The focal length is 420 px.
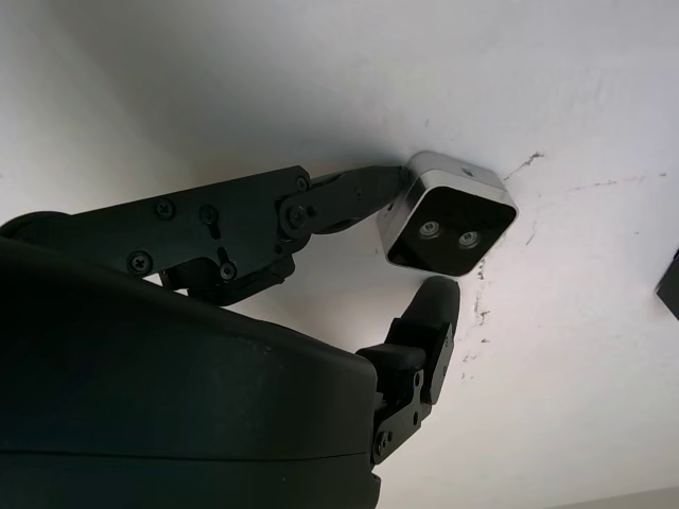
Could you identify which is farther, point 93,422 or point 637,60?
point 637,60

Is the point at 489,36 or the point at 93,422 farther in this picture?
the point at 489,36

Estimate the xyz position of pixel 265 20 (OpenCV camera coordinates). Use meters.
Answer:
(-0.023, -0.065, 0.115)

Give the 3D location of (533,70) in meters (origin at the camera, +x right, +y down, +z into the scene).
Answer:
(0.060, -0.060, 0.134)

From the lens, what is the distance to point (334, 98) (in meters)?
0.133

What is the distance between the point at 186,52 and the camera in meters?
0.119

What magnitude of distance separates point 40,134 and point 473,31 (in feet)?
0.452

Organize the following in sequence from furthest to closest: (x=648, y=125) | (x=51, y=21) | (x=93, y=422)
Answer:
(x=648, y=125) → (x=51, y=21) → (x=93, y=422)

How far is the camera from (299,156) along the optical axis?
147 millimetres

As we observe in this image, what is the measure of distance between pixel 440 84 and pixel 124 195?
0.376 feet

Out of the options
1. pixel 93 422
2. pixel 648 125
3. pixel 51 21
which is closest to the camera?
pixel 93 422

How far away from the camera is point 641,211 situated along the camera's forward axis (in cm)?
18.8

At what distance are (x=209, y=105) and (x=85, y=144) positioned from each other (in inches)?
1.72

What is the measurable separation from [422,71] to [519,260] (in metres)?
0.110

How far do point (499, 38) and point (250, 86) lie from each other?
7.7 cm

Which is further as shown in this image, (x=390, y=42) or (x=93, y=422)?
(x=390, y=42)

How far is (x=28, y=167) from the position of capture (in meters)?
0.137

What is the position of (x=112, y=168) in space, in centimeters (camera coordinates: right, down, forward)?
(-8.0, -3.0, 14.1)

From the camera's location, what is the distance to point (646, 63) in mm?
137

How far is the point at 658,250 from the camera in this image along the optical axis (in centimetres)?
20.9

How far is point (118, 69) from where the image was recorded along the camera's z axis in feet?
0.394

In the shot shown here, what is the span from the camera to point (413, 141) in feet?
0.481
